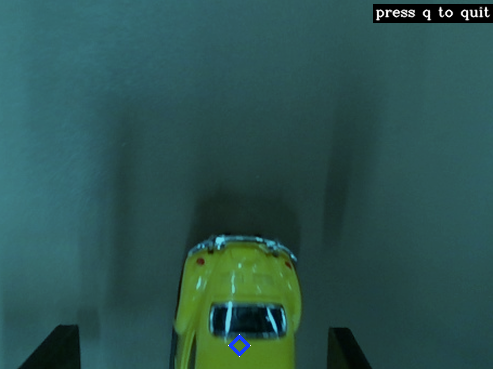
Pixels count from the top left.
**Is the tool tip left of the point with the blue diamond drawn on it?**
yes

